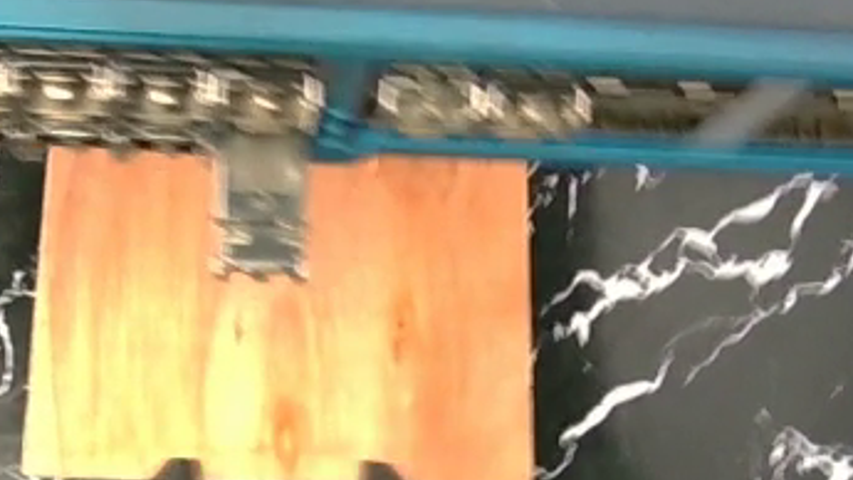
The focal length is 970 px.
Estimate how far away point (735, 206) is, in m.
0.459
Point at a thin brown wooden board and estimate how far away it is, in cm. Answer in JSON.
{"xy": [391, 357], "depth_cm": 43.2}
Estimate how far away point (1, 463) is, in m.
0.435
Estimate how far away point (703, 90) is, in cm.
14.4
